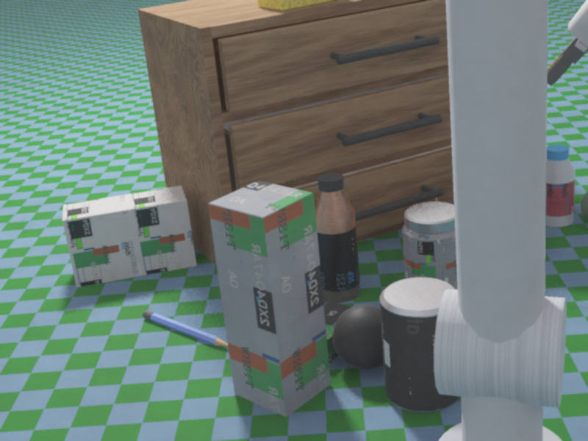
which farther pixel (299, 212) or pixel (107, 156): Pixel (107, 156)
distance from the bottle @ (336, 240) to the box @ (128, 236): 29 cm
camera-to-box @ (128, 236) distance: 114 cm
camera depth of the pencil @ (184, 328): 100 cm
